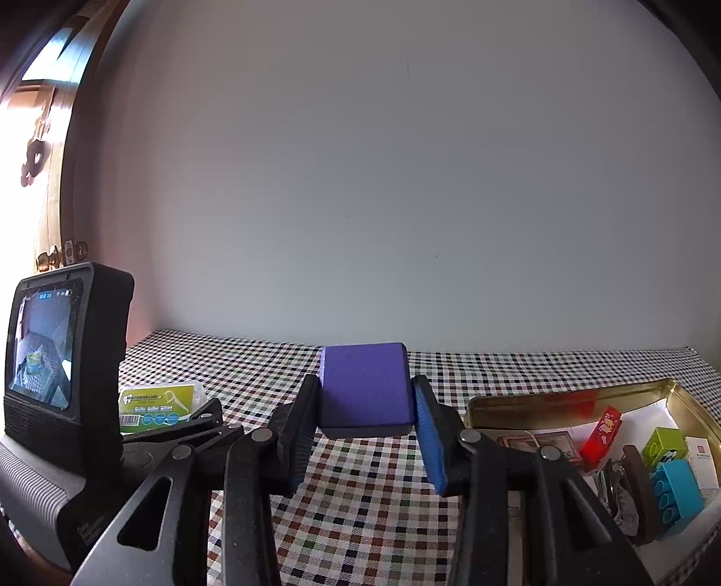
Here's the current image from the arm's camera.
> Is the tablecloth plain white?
No, it has a checked pattern.
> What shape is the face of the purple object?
It looks roughly square.
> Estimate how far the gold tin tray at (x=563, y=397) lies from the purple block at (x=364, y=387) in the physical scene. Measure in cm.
Approximately 20 centimeters.
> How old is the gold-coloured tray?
Can't tell from the photo.
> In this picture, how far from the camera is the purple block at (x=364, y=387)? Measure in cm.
Approximately 11 centimeters.
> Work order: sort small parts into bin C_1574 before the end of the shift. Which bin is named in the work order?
The work order names bin C_1574.
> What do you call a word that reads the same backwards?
A palindrome.
